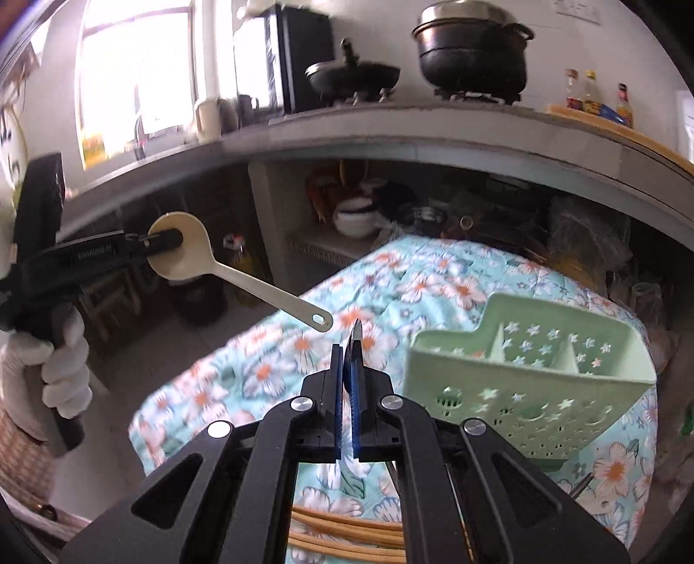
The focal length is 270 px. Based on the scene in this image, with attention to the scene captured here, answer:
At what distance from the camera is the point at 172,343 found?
105.0 cm

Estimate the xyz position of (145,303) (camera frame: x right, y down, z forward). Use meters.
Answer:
(-1.040, 0.090, 1.115)

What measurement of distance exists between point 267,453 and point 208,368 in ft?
0.98

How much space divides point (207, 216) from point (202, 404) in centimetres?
122.2

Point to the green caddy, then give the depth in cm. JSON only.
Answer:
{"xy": [534, 382], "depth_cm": 11.8}

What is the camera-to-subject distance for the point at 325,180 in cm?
101.2

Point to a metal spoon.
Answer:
[357, 332]

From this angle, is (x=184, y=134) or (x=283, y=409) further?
(x=184, y=134)

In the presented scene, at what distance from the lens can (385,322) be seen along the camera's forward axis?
0.33m

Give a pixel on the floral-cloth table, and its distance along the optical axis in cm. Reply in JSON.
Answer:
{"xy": [434, 278], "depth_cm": 38.7}

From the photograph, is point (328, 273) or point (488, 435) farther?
point (328, 273)

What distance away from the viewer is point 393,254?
505 millimetres

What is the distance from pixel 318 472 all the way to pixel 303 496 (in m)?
0.03

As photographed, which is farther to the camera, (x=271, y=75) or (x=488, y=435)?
(x=271, y=75)

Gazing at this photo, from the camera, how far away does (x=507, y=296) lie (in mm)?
162

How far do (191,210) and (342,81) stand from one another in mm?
934

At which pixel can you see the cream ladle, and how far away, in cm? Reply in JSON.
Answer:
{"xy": [191, 256], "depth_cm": 19.4}

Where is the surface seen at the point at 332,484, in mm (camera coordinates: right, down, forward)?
(-9, 170, 183)

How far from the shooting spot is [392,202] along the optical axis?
1.01 m

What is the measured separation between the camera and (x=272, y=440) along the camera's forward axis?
6.2cm

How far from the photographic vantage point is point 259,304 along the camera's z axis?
4.073 ft
